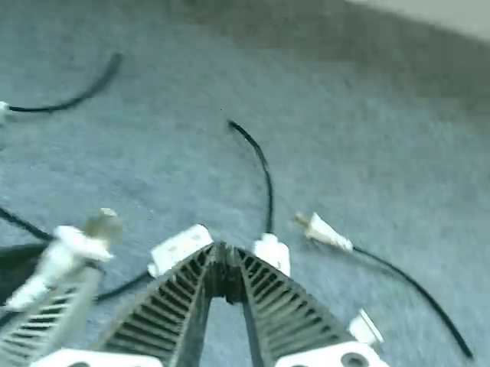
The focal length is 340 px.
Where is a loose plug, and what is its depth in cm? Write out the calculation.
Location: (321, 231)
Opposite edges: (297, 213), (342, 249)
Span in the image = √((342 - 297)² + (249 - 213)²) = 58 px
Physical span ≈ 5.0 cm
Distance = focal length × physical span / span in the image = 340 × 5.0 / 58 = 29.3 cm
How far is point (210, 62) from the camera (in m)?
0.362
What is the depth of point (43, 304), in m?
0.132
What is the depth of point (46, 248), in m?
0.149
